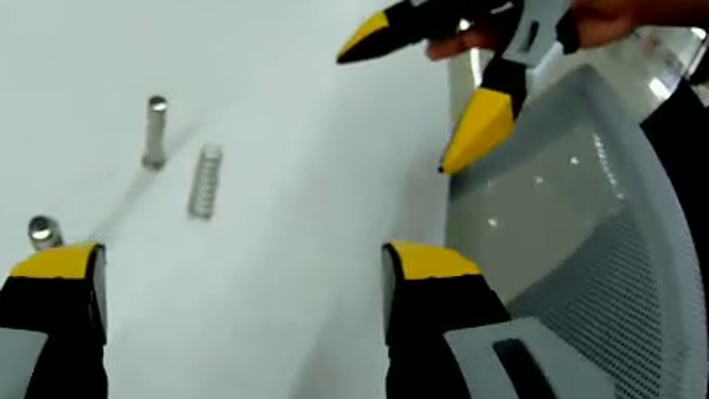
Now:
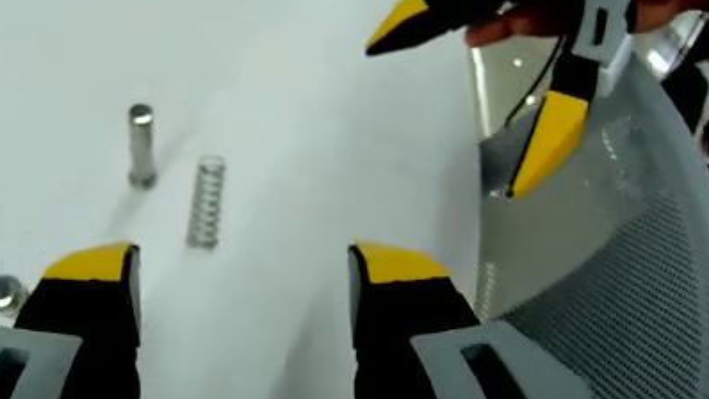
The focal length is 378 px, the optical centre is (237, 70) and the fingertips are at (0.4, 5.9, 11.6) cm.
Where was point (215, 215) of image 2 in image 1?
[212, 193]
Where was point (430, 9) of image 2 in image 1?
[390, 26]
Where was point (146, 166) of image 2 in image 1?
[158, 151]
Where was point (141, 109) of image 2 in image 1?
[158, 100]
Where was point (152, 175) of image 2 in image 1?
[162, 159]
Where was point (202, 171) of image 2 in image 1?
[203, 158]
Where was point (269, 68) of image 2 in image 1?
[266, 78]
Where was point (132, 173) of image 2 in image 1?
[146, 156]
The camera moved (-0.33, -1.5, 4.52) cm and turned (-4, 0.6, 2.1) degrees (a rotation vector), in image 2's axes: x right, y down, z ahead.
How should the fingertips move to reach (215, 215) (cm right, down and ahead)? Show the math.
In image 1: (212, 193)
Lens distortion: small
With the camera's turn undone = (212, 193) rotated by (4, -0.6, -2.1) degrees = (213, 165)
Shift in y = 165 - 215 = -50 px
Pixels from centre = 165 - 70 = 95 px
Depth = (focal length · move down - pixels from centre · move ahead) / shift = (378 · (-1.5) - 95 · 4.52) / (-50) = (-567 - 429.4) / (-50) = -996.4 / (-50) = 19.9 cm
Right of the camera ≈ -1.2 cm
Down from the camera ≈ 8.1 cm
Offset = (right, down, depth) - fingertips = (-1.2, 8.1, 19.9) - (0.4, 5.9, 11.6) = (-1.6, 2.2, 8.3) cm
Between the fingers? no
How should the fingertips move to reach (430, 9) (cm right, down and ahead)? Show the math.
In image 1: (390, 26)
Lens distortion: too large to triangulate
Estimated depth ≈ 20.0 cm
Right of the camera ≈ 11.3 cm
Down from the camera ≈ -3.6 cm
Offset = (right, down, depth) - fingertips = (11.3, -3.6, 20.0) - (0.4, 5.9, 11.6) = (10.9, -9.5, 8.4) cm
Between the fingers? no
